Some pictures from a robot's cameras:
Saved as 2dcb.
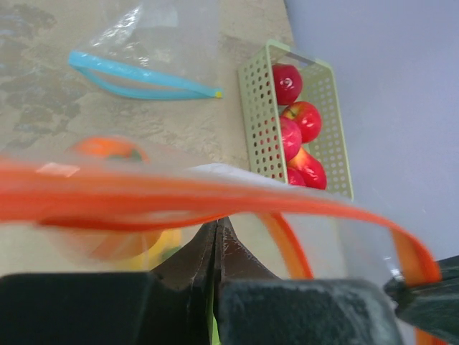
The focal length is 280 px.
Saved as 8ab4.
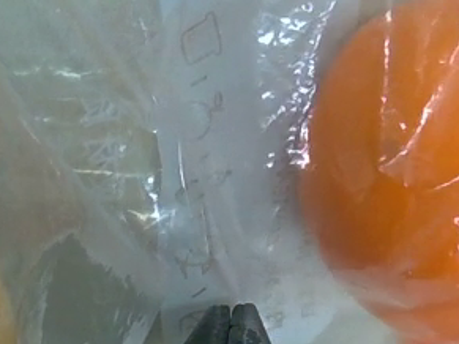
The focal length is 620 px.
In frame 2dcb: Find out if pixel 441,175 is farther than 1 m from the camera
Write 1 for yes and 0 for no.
0
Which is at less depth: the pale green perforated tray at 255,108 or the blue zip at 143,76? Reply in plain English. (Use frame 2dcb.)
In the comparison between the pale green perforated tray at 255,108 and the blue zip at 143,76, the closer to the camera is the blue zip.
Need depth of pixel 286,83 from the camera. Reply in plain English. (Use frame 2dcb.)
In camera coordinates, pixel 286,83 has a depth of 0.485 m.
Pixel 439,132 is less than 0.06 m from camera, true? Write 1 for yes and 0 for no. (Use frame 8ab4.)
0
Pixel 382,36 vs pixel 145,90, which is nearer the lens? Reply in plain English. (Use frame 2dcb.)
Of the two, pixel 382,36 and pixel 145,90, the one nearest the camera is pixel 145,90.
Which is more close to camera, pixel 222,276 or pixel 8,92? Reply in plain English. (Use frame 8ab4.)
Between pixel 8,92 and pixel 222,276, the nearer to the camera turns out to be pixel 8,92.
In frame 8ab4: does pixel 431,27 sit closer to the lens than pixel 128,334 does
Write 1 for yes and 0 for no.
1
